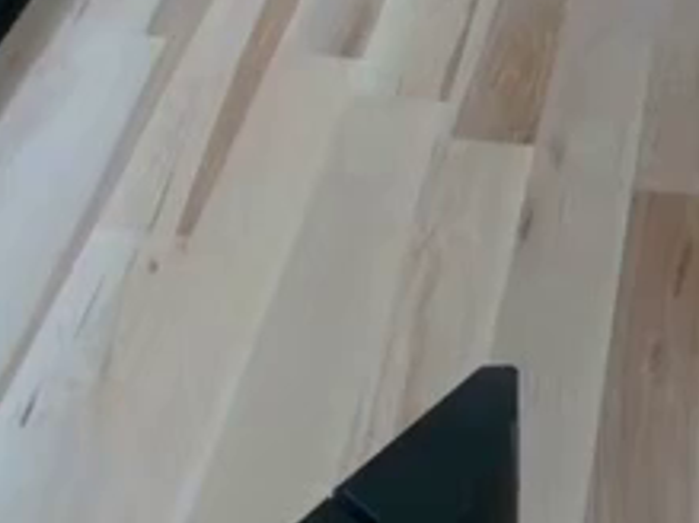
For this image, determine the depth of the point at (154,342). Round it. Say it as you would aloud. -> Forty-two centimetres.
am i right that the point at (62,489) is further from camera than the point at (413,103) -> No.
Need depth of the point at (126,167) from the camera. Round it. Say it as you would aloud. -> Forty-eight centimetres.
Is it the point at (406,441) or the point at (154,368) that's closer to the camera? -> The point at (406,441).
How far off is the point at (240,460) from whoever took this picture? Round it. Say it as you would aloud. -> Thirty-eight centimetres.
Measure the point at (154,342) to the point at (126,167), straight line. Round it. Say it as you would aloud. -> Ten centimetres.
